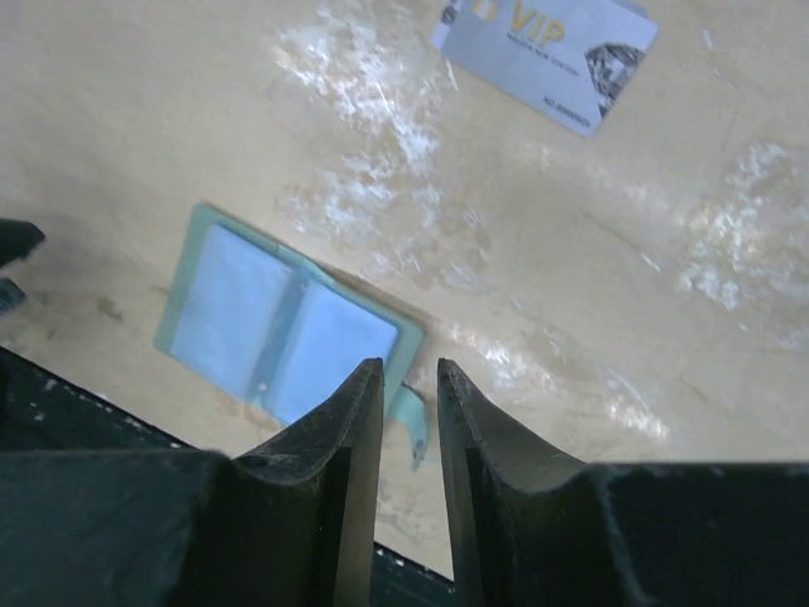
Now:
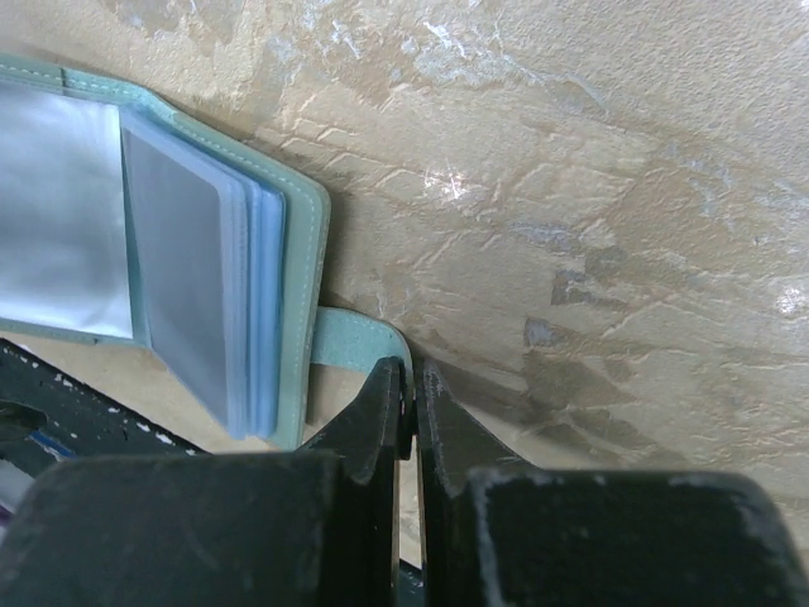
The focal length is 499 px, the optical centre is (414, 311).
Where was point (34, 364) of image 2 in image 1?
[107, 409]
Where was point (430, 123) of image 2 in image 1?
[448, 302]
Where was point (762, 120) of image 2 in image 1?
[574, 323]
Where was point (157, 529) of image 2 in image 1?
on the gripper
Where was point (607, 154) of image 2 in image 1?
[520, 327]
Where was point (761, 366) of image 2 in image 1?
[577, 418]
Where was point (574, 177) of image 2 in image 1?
[507, 334]
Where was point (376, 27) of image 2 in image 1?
[430, 261]
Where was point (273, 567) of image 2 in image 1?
on the gripper
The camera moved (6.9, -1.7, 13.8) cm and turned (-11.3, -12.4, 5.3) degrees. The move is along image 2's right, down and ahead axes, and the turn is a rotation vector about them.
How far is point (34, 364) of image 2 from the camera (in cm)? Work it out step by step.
In image 1: (107, 409)
Lens distortion: small
With the camera's turn undone = (107, 409) rotated by (11.3, 12.4, -5.3) degrees = (250, 325)
Parallax in x = 250 − 34 = 216 px
Pixels from centre = 250 − 414 = -164 px
Depth = (focal length × move right − pixels from centre × move ahead) ÷ parallax = (499 × 6.9 − (-164) × 13.8) ÷ 216 = (3443.1 − (-2263.2)) ÷ 216 = 5706.3 ÷ 216 = 26.4 cm
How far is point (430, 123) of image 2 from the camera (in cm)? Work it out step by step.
In image 1: (448, 302)
Lens distortion: small
With the camera's turn undone = (448, 302) rotated by (11.3, 12.4, -5.3) degrees = (557, 191)
Parallax in x = 557 − 430 = 127 px
Pixels from centre = 557 − 414 = 143 px
Depth = (focal length × move right − pixels from centre × move ahead) ÷ parallax = (499 × 6.9 − 143 × 13.8) ÷ 127 = (3443.1 − 1973.4) ÷ 127 = 1469.7 ÷ 127 = 11.6 cm
